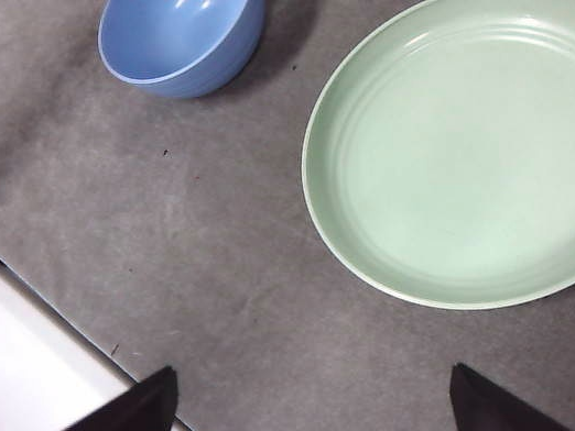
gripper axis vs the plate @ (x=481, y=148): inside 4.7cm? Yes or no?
no

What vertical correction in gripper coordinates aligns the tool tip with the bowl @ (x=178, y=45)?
91mm up.

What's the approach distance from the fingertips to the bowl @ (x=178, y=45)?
355mm forward.

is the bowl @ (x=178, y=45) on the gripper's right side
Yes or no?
no

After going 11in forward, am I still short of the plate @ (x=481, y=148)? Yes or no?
no

